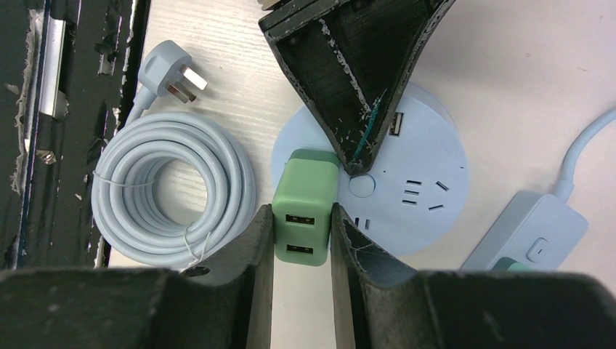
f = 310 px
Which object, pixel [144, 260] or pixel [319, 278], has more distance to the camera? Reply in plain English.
Comparing pixel [319, 278] and pixel [144, 260], the more distant object is pixel [319, 278].
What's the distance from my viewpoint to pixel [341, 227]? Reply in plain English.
Pixel [341, 227] lies at roughly 11.1 cm from the camera.
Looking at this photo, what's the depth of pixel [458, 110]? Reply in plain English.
Along the camera's viewing axis, pixel [458, 110] is 23.7 cm out.
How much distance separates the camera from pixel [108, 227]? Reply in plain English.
Pixel [108, 227] has a depth from the camera of 20.2 cm.
